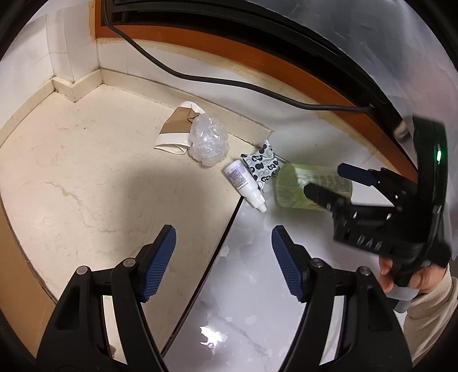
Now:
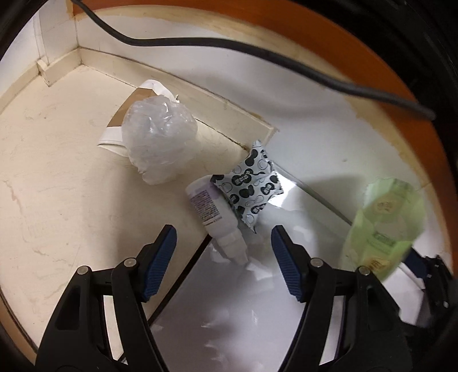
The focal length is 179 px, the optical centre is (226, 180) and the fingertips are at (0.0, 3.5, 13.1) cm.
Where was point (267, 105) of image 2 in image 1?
[266, 117]
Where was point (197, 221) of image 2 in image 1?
[234, 187]
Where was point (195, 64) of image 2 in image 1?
[219, 92]
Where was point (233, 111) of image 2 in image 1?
[244, 121]
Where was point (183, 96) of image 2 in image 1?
[209, 112]
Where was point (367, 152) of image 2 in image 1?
[328, 137]
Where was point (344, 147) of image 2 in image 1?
[314, 137]
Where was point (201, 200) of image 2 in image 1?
[235, 174]
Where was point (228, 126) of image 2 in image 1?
[241, 130]
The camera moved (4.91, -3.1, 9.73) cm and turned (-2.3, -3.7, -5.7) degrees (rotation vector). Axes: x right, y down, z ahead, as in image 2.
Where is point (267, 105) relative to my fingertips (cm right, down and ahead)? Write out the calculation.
Match in image 1: (266, 117)
Lens distortion: small
Corrected for the turn = (266, 117) rotated by (2.3, 3.7, 5.7) degrees = (286, 113)
Disparity in x = 286 - 267 = 19 px
Pixels from centre = 286 - 226 = 60 px
Depth = (focal length * move right - pixels from centre * move ahead) / disparity = (179 * 4.91 - 60 * 9.73) / 19 = (878.89 - 583.8) / 19 = 295.09 / 19 = 15.5 cm
Right of the camera: about 3.8 cm
Down from the camera: about -7.1 cm
Offset = (right, down, depth) - fingertips = (3.8, -7.1, 15.5) - (0.0, 3.5, 13.1) = (3.8, -10.6, 2.4) cm
Between the fingers? no
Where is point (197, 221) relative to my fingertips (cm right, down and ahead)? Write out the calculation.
Match in image 1: (234, 187)
Lens distortion: small
Corrected for the turn = (234, 187) rotated by (2.3, 3.7, 5.7) degrees = (245, 181)
Disparity in x = 245 - 197 = 48 px
Pixels from centre = 245 - 226 = 19 px
Depth = (focal length * move right - pixels from centre * move ahead) / disparity = (179 * 4.91 - 19 * 9.73) / 48 = (878.89 - 184.87) / 48 = 694.02 / 48 = 14.5 cm
Right of the camera = (x - centre x) * depth / focal length = (197 - 226) * 14.5 / 179 = -2.3 cm
Down from the camera = (y - centre y) * depth / focal length = (221 - 180) * 14.5 / 179 = 3.3 cm
Offset = (right, down, depth) - fingertips = (-2.3, 3.3, 14.5) - (0.0, 3.5, 13.1) = (-2.3, -0.2, 1.4) cm
Between the fingers? maybe
